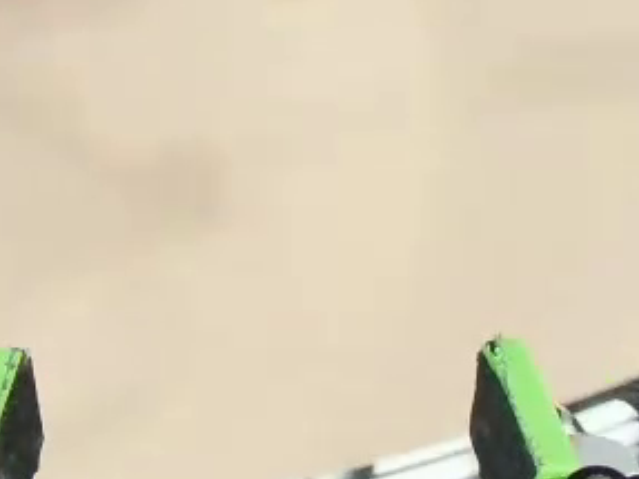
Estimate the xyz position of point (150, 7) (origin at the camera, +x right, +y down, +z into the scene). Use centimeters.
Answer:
(-6.8, -9.4, 31.3)

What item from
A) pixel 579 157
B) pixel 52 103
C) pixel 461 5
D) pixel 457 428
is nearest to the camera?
pixel 52 103

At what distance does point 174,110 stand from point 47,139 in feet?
0.181

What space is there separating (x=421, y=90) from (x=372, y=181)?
0.046 m

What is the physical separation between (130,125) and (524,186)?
0.609 ft

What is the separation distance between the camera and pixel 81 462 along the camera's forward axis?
374 millimetres

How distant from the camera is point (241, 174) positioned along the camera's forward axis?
345mm

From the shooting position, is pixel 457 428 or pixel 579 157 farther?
pixel 457 428

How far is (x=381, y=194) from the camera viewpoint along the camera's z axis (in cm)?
36.2

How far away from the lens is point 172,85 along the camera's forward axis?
0.326m

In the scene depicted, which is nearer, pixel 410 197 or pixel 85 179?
pixel 85 179

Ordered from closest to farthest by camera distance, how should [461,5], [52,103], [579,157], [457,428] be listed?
[52,103], [461,5], [579,157], [457,428]

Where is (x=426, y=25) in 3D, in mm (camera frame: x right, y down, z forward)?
(48, -92, 341)

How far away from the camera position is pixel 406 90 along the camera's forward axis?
1.144 feet

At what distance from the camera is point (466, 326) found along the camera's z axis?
39.5 cm

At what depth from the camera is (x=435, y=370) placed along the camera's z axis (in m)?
0.399

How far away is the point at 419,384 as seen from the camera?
40.0 cm

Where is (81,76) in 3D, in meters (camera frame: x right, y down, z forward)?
(-0.098, -0.066, 0.316)

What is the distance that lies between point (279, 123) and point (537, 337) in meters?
0.178

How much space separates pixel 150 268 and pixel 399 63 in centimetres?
14.2

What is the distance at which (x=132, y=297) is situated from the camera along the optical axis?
1.154 feet

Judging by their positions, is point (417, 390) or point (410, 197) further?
point (417, 390)

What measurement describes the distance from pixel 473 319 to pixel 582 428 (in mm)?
287
